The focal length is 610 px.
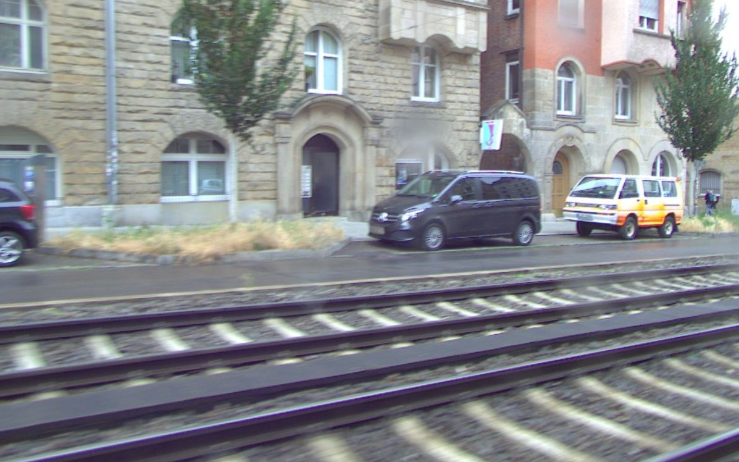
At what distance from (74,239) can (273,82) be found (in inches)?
214

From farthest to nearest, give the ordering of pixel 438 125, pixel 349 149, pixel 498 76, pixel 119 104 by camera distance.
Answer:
1. pixel 498 76
2. pixel 438 125
3. pixel 349 149
4. pixel 119 104

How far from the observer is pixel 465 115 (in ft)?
71.7

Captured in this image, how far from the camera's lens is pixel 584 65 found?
25684mm

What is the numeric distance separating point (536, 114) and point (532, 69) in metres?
1.66

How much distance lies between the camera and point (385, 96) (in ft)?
64.4

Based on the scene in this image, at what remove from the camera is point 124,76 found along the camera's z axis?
47.7 feet

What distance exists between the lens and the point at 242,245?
11723mm

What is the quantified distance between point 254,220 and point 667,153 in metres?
24.4

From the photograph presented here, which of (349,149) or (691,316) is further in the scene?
(349,149)

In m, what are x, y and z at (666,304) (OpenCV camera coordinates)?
(3.55, 0.84, 7.85)

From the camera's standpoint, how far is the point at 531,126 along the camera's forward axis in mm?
23999

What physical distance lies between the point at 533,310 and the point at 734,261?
8.35m

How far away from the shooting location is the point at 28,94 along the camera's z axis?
13233 millimetres

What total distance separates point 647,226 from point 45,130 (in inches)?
761

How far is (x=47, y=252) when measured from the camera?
1030 cm

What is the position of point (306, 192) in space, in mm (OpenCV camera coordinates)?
(-1961, -1141, 18660)

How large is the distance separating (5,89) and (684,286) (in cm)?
1388

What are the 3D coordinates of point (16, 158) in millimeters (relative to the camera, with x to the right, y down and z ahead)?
(-8460, -1661, 13717)

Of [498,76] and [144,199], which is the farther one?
[498,76]

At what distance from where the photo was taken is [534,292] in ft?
30.0

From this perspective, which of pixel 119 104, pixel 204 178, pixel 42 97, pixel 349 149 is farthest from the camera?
pixel 349 149
